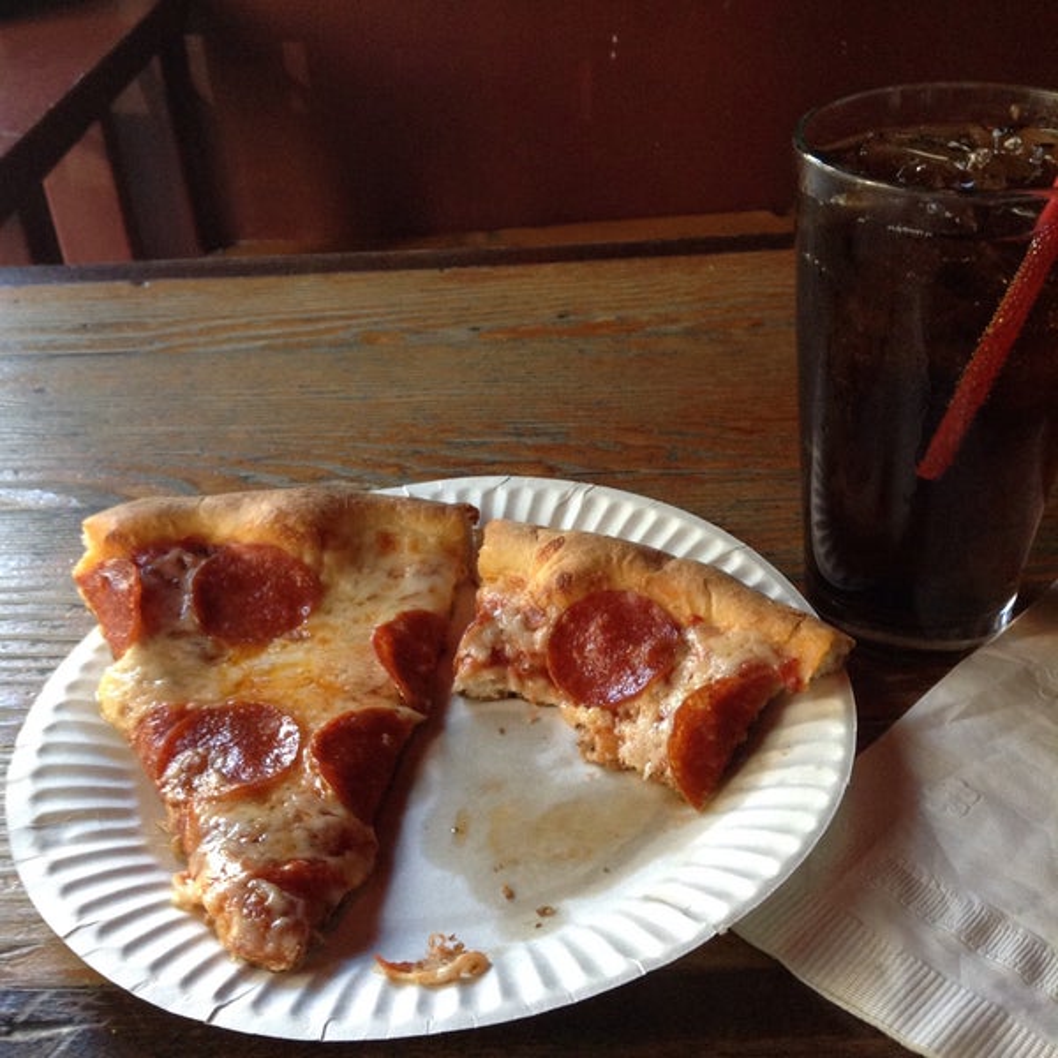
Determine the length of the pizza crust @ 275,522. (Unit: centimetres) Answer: 12.4 centimetres.
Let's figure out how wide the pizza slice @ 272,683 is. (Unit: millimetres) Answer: 140 millimetres.
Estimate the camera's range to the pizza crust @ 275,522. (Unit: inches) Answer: 21.9 inches.
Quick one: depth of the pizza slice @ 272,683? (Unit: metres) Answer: 0.517 metres.
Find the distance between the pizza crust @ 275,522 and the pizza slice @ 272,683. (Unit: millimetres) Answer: 61 millimetres.
